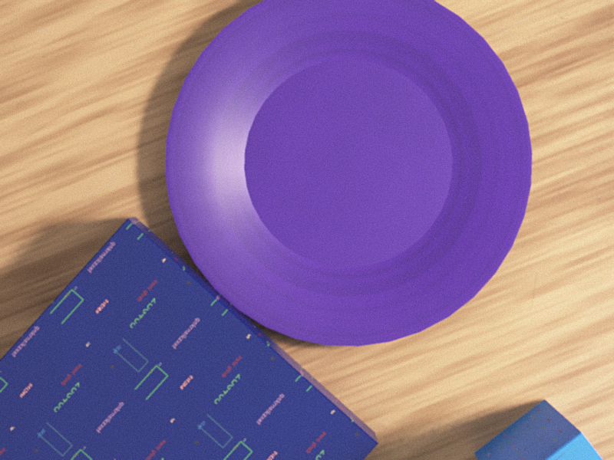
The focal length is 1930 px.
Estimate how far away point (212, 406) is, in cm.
120.5
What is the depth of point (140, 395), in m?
1.204
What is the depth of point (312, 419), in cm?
120.5
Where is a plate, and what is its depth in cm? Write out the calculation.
Position in the image: (348, 166)
Edge pixels: (165, 173), (531, 173)
Span in pixels = 531 - 165 = 366 px
Physical span ~ 23.4 cm
Depth = focal length * physical span / span in pixels = 1930 * 23.4 / 366 = 123.4 cm
